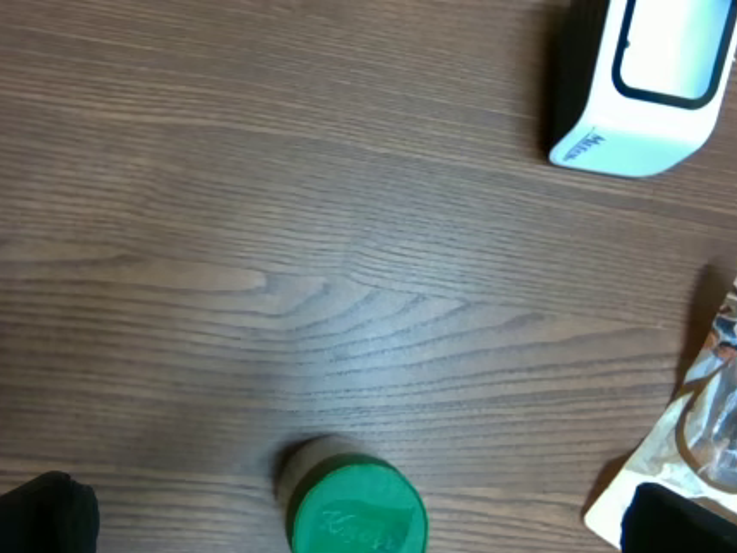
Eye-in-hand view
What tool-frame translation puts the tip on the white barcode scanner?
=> right by 17.3cm, up by 6.8cm and forward by 28.9cm
